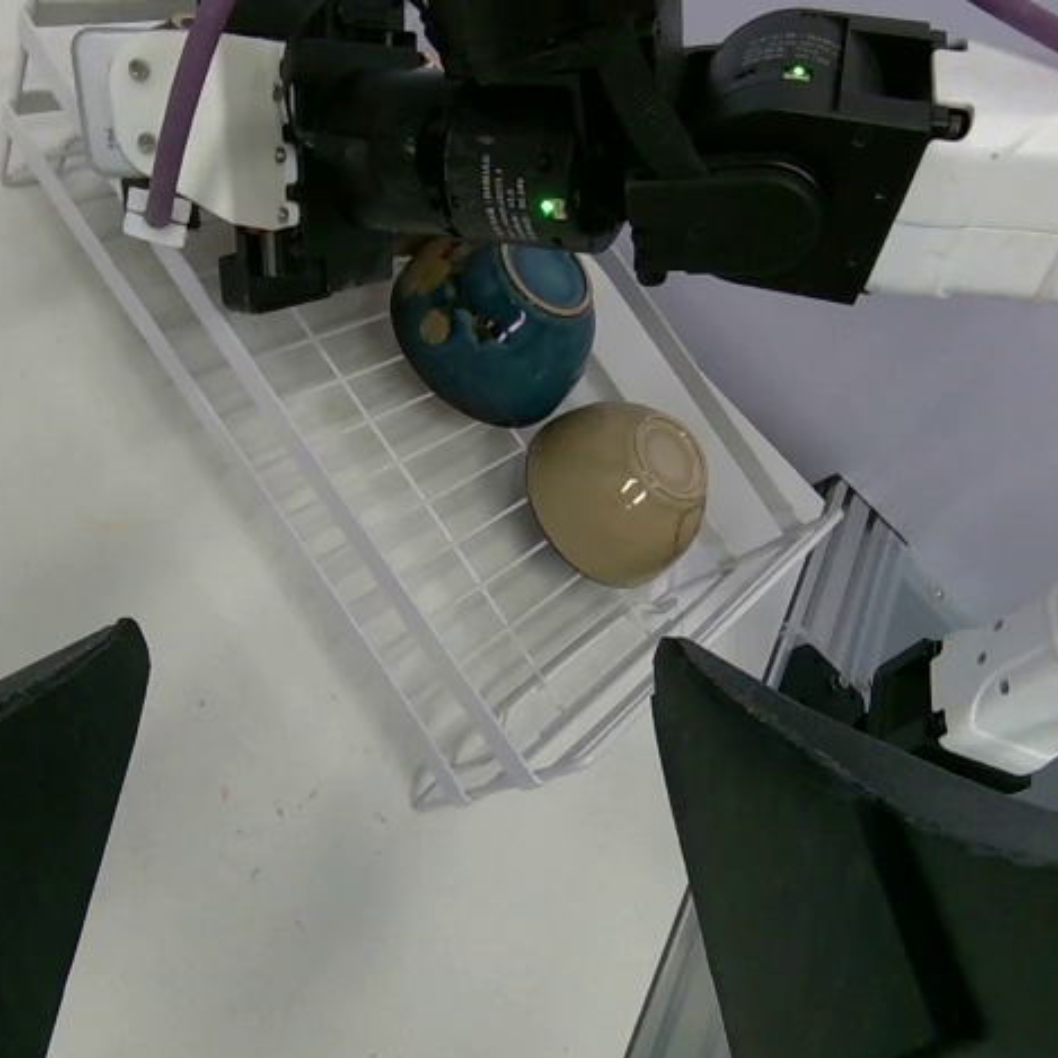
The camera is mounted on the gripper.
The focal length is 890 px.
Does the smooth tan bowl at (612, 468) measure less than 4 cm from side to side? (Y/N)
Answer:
N
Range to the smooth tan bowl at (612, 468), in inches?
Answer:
18.5 in
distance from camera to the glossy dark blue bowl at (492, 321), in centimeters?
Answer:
46.1 cm
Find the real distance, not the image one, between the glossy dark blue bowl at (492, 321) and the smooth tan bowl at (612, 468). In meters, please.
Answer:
0.100 m
